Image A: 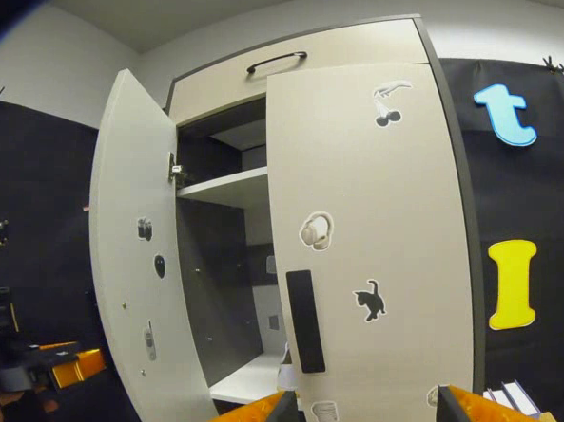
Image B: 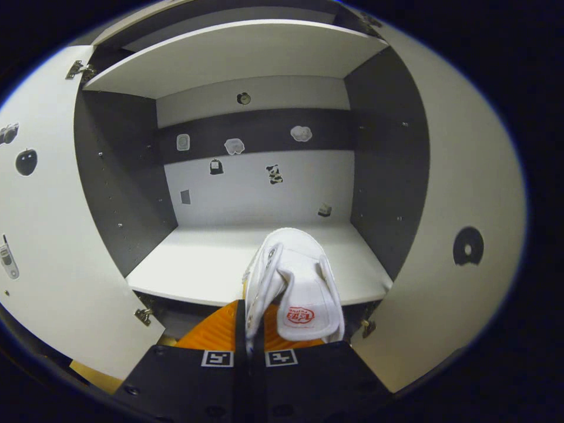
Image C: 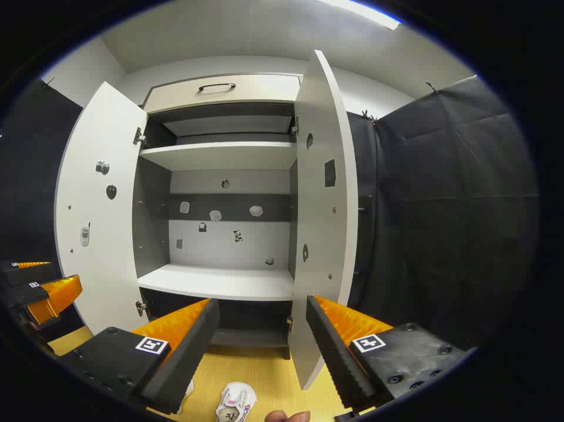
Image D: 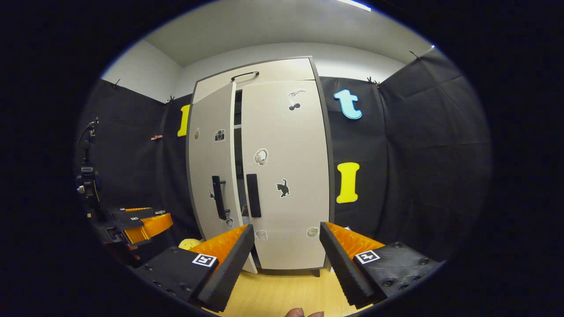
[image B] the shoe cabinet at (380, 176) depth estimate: 32.2 centimetres.
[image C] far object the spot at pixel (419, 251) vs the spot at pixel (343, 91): The spot at pixel (343, 91).
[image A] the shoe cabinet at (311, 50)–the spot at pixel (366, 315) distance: 50.6 centimetres.
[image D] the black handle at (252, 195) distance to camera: 39.6 centimetres.
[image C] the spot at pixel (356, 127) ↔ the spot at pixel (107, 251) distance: 142.3 centimetres.
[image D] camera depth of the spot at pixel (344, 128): 89.6 centimetres.
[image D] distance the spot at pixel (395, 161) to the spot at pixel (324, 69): 102.7 centimetres.
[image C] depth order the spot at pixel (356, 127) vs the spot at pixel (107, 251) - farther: The spot at pixel (356, 127).
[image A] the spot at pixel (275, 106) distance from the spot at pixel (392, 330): 39.4 centimetres.
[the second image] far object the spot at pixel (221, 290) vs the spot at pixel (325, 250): The spot at pixel (325, 250).
